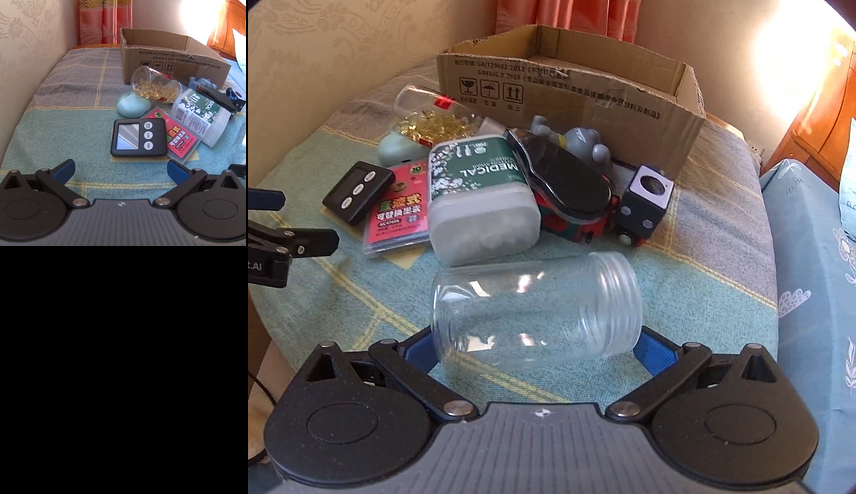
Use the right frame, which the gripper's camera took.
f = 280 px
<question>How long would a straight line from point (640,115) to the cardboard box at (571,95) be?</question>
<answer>0.059 m.</answer>
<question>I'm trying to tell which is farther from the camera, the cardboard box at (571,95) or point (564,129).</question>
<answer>Point (564,129).</answer>
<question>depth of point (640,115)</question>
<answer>0.197 m.</answer>
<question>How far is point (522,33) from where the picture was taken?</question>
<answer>0.314 m.</answer>
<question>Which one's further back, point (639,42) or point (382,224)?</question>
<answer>Point (639,42).</answer>
